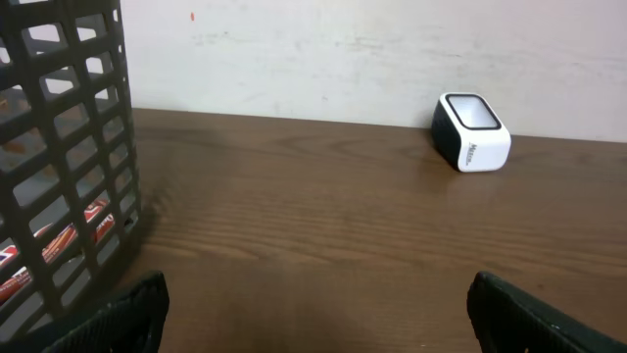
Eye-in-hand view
Q: Work out how far left or right the red wrapper is from the claw.
A: 6.4in to the left
Q: If the hand keeps moving straight where it points, how far until the fingertips are level with the red wrapper?
A: 2.3in
